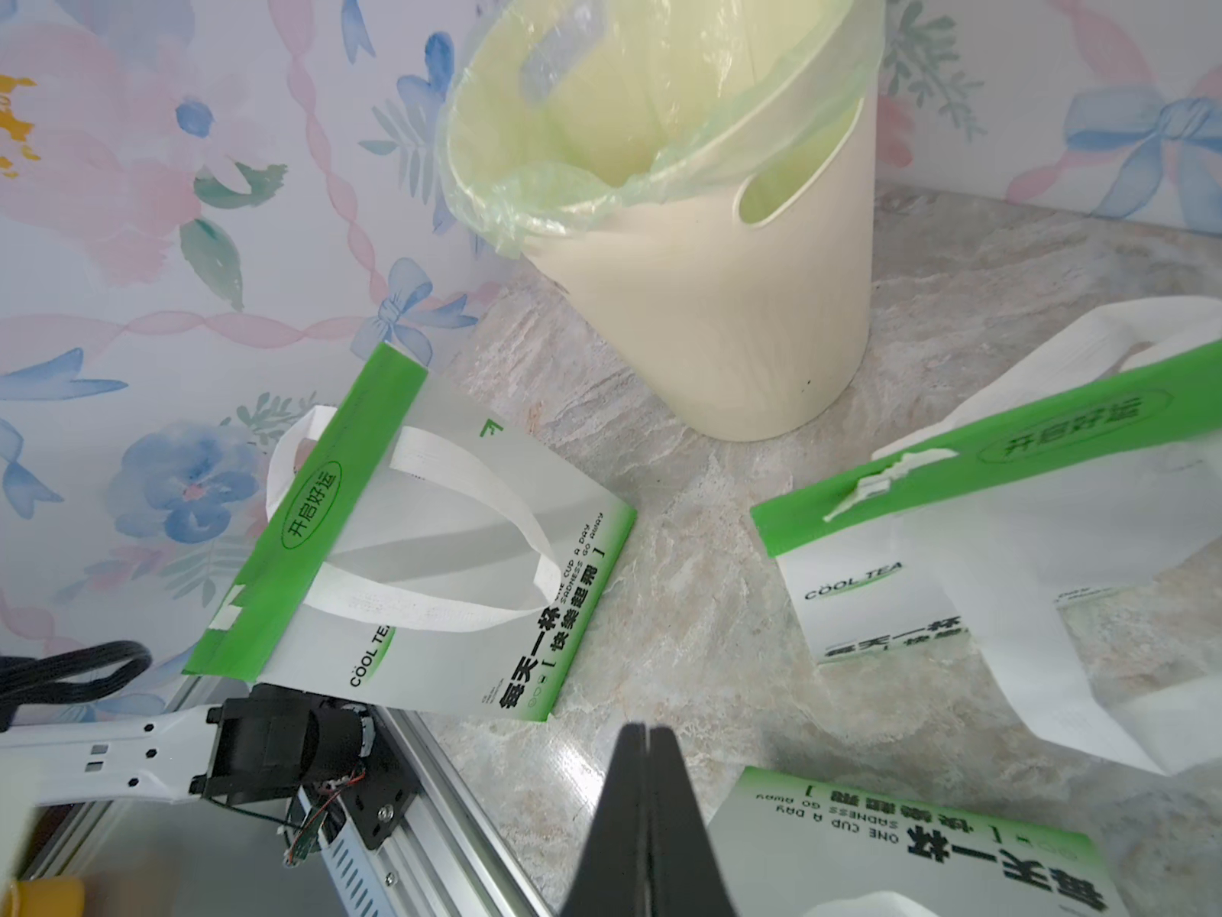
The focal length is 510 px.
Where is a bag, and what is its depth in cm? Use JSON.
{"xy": [1028, 507], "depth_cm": 18.2}
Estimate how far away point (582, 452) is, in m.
0.58
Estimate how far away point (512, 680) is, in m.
0.42
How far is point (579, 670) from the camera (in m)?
0.48
